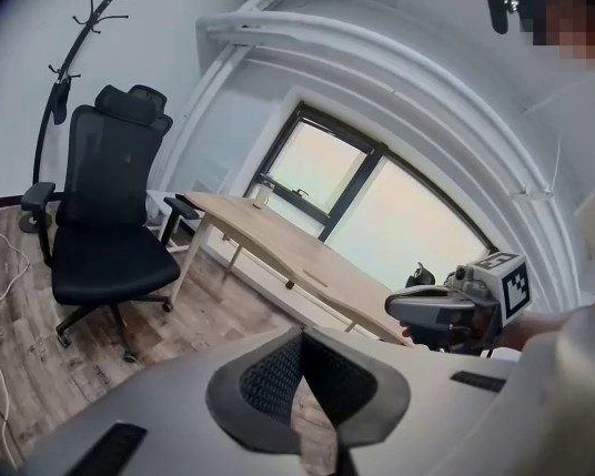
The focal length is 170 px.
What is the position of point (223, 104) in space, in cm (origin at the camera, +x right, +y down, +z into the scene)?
(-74.6, -134.9, 137.7)

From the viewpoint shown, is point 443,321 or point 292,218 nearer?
point 443,321

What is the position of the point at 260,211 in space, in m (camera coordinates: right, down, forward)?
(-0.248, -0.179, 1.104)

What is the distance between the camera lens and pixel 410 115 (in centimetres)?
102.7

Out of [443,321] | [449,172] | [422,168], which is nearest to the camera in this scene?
[443,321]

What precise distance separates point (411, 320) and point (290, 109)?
1899mm

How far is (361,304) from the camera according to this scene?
668mm

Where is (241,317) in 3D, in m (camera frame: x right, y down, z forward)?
(-0.428, 0.603, 1.162)

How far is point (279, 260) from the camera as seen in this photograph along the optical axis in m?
0.64

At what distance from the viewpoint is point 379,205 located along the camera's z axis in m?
1.53

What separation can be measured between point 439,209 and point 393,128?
932 mm

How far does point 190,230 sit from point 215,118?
1208mm

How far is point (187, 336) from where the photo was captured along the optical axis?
0.79 metres

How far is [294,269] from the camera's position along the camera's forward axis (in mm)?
622

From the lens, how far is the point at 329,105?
1301 millimetres

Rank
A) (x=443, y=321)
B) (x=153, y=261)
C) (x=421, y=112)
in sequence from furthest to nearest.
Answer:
(x=421, y=112) > (x=153, y=261) > (x=443, y=321)

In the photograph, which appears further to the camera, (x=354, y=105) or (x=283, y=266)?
(x=354, y=105)

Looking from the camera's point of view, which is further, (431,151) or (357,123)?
(357,123)

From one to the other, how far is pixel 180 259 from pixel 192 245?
29.13 inches

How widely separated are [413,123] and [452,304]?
1.54 m

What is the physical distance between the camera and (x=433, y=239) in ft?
4.70

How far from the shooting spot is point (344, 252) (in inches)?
65.25

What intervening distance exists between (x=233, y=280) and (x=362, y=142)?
70.82 inches
